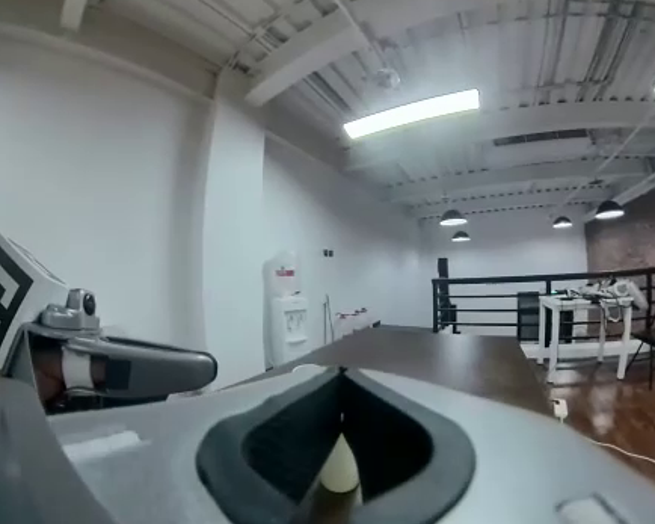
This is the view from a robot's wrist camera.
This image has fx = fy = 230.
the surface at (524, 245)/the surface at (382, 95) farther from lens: The surface at (524, 245).
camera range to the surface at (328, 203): 9.8 feet.
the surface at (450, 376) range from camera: 2.0 feet.
